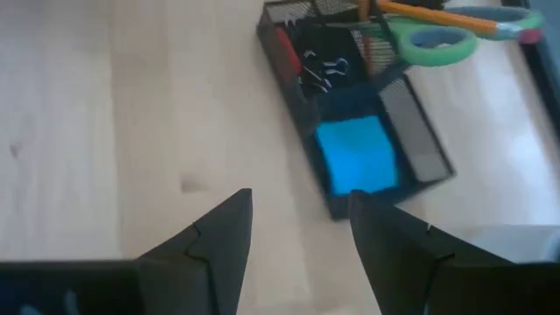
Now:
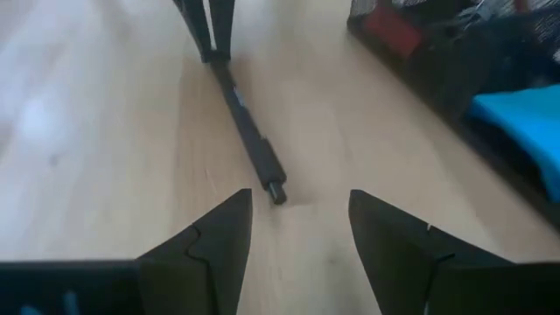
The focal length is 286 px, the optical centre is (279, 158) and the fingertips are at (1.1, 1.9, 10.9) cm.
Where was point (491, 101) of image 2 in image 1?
[324, 130]
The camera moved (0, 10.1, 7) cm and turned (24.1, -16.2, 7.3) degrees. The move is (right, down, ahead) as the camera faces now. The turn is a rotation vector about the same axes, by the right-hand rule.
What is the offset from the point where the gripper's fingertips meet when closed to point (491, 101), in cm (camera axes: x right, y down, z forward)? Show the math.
Match in image 1: (324, 130)
Lens distortion: small
With the camera's turn undone = (324, 130) rotated by (-24.1, 16.2, -7.3) degrees = (422, 245)
Parallax in y = 245 - 101 = 144 px
Pixels from centre = 245 - 158 = 87 px
Depth = (focal length × move down - pixels from centre × move ahead) / parallax = (286 × 10.1 - 87 × 7) / 144 = (2888.6 - 609) / 144 = 2279.6 / 144 = 15.8 cm
Right of the camera ≈ 11.9 cm
Down from the camera ≈ -3.2 cm
From the fingertips = (right, down, depth) - fingertips = (11.9, -3.2, 15.8) - (1.1, 1.9, 10.9) = (10.8, -5.1, 4.9) cm
Would the fingertips close on that exact spot? no
